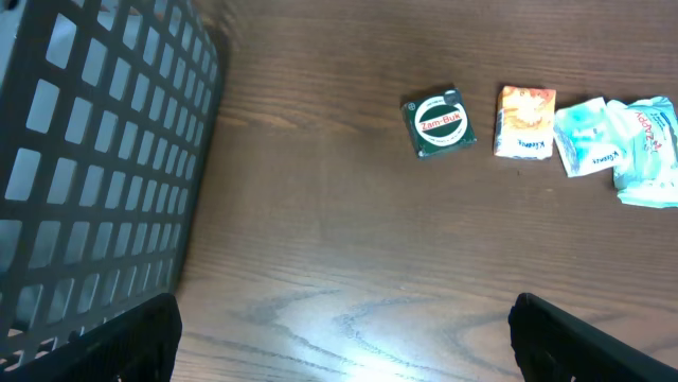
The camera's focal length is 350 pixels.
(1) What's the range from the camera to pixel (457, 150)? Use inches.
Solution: Approx. 15.0 in.
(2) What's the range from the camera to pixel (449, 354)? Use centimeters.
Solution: Approx. 36.6 cm.
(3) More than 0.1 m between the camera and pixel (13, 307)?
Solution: Yes.
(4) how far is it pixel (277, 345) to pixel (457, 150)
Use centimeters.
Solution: Approx. 29.4 cm.
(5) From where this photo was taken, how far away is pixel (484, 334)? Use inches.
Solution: Approx. 14.4 in.
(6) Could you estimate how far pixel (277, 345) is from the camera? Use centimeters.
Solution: Approx. 37.8 cm.
